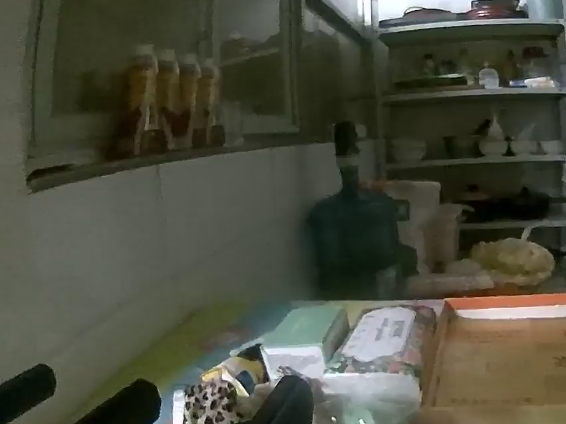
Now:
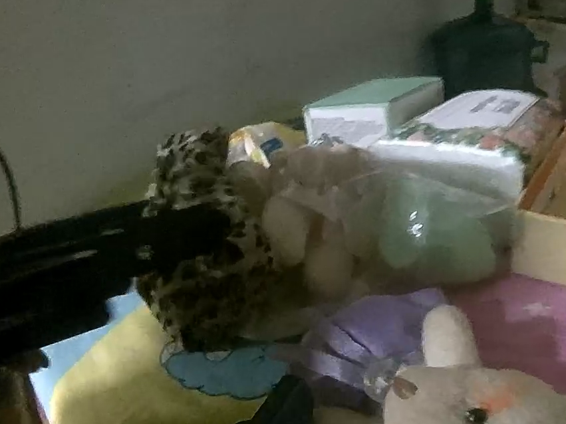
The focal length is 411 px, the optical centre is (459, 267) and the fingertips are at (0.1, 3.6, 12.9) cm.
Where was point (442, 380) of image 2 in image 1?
out of view
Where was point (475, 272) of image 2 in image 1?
out of view
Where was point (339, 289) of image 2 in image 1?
out of view
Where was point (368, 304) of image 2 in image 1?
out of view
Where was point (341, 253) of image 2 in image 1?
out of view
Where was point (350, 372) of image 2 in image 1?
out of view
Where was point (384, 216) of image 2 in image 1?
out of view
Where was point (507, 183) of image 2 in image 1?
[411, 391]
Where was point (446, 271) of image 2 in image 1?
out of view
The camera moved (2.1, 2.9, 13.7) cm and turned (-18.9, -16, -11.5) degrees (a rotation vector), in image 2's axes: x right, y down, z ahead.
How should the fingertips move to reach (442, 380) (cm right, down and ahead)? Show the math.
Same point in image 1: out of view, so can't triangulate
Depth ≈ 10.2 cm
Right of the camera = (x − centre x) × depth ÷ focal length = (442 − 459) × 10.2 ÷ 411 = -0.4 cm
Down from the camera = (y − centre y) × depth ÷ focal length = (380 − 267) × 10.2 ÷ 411 = 2.8 cm
From the fingertips = (right, down, depth) − fingertips = (-0.4, 2.8, 10.2) − (0.1, 3.6, 12.9) = (-0.5, -0.8, -2.7) cm
Between the fingers? maybe
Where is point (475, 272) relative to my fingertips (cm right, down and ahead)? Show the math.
Same point in image 1: out of view, so can't triangulate
Depth ≈ 17.8 cm
Right of the camera = (x − centre x) × depth ÷ focal length = (475 − 459) × 17.8 ÷ 411 = 0.7 cm
Down from the camera = (y − centre y) × depth ÷ focal length = (272 − 267) × 17.8 ÷ 411 = 0.2 cm
From the fingertips = (right, down, depth) − fingertips = (0.7, 0.2, 17.8) − (0.1, 3.6, 12.9) = (0.6, -3.4, 4.9) cm
Between the fingers? no
